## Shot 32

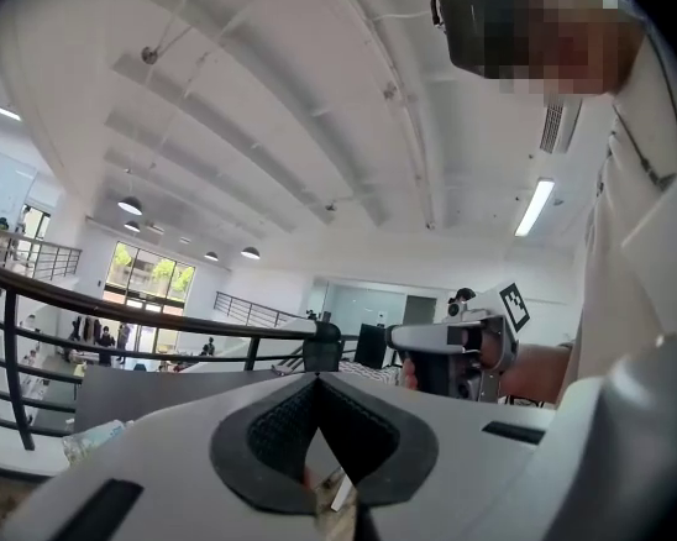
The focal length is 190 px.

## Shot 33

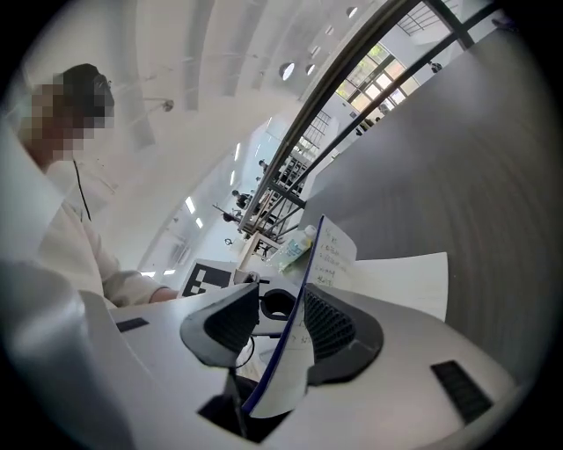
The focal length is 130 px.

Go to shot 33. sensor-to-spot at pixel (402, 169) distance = 0.7 ft
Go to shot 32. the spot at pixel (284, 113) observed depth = 7.1 ft
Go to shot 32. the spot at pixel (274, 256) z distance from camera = 18.8 ft
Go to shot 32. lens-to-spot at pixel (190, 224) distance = 16.7 ft
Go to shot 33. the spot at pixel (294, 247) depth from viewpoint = 1.2 ft
